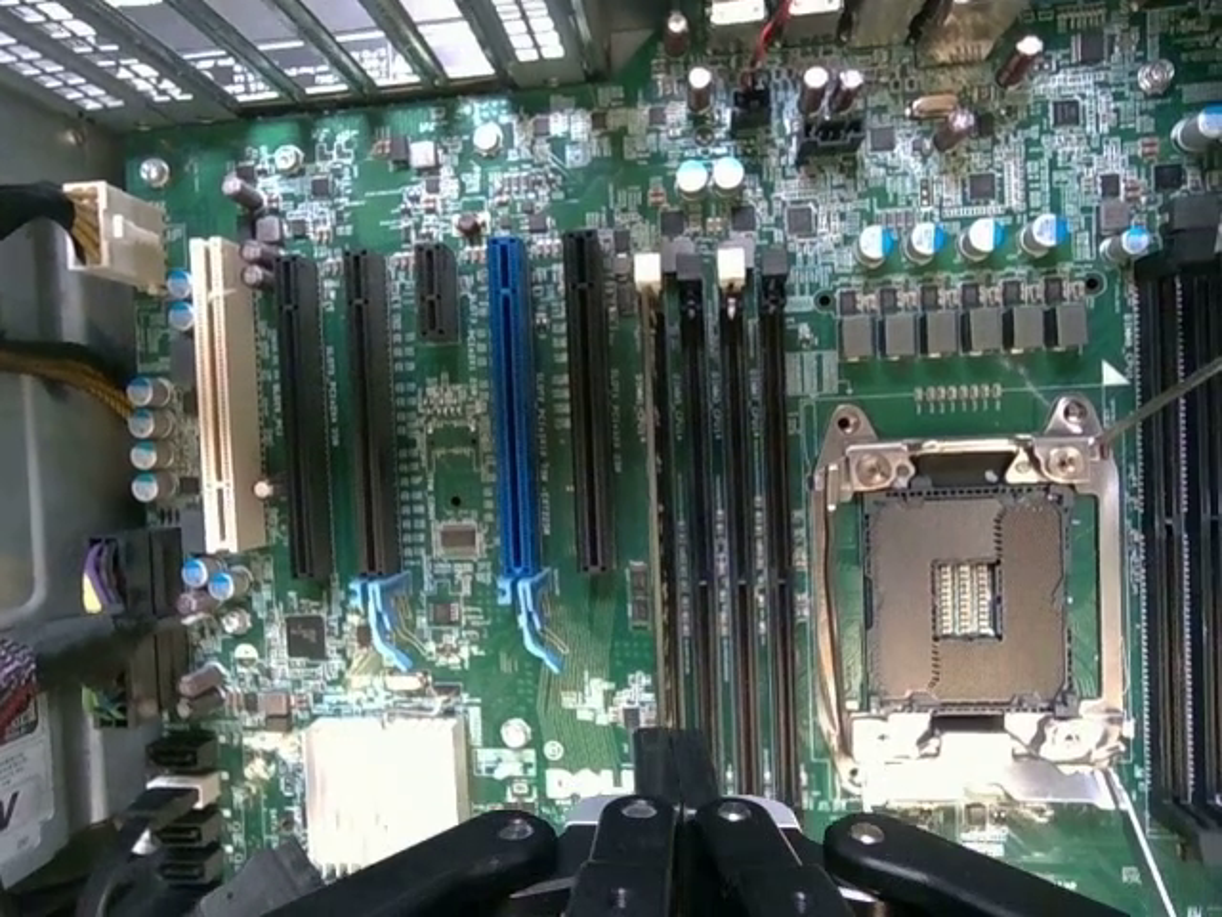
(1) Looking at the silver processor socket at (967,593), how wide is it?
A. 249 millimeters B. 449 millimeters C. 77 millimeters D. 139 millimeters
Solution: C
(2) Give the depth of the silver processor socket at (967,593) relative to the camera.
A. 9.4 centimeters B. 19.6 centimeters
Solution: B
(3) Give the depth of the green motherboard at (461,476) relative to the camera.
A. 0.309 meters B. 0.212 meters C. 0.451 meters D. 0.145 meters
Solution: B
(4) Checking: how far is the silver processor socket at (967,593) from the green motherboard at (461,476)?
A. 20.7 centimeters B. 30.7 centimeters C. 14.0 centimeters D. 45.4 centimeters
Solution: C
